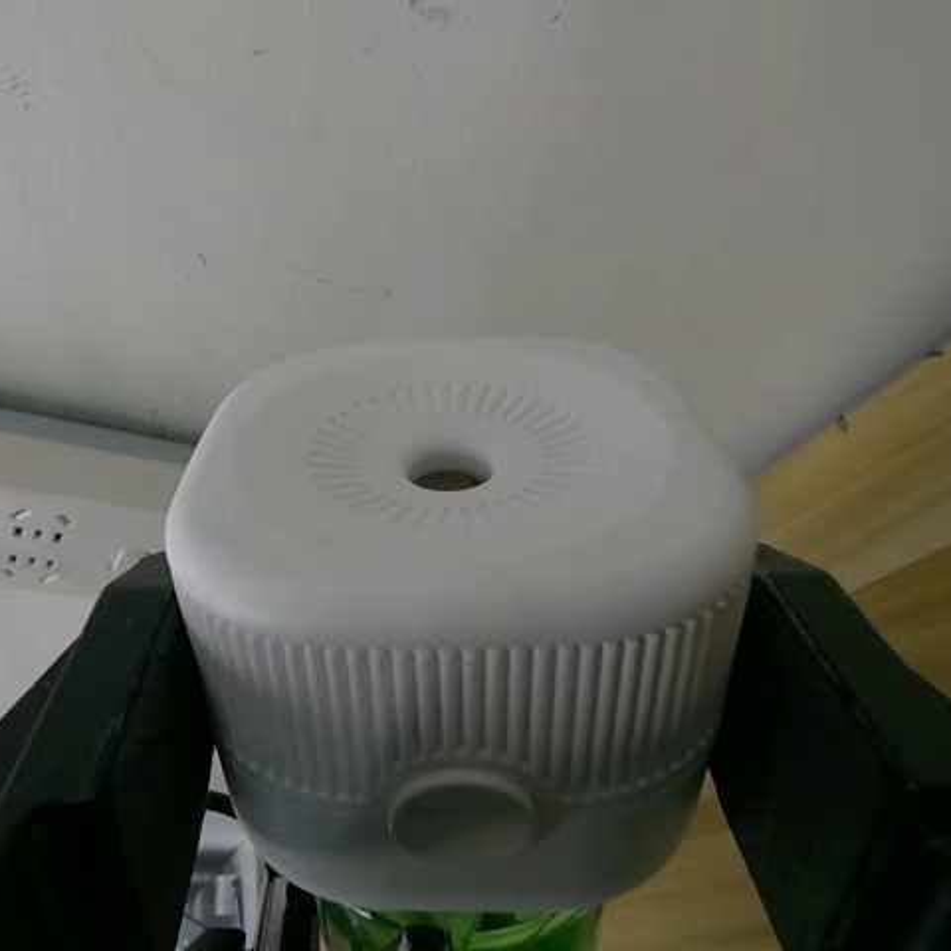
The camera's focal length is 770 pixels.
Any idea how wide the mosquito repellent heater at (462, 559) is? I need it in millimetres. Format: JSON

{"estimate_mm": 49}

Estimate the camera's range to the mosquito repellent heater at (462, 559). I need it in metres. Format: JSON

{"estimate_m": 0.064}

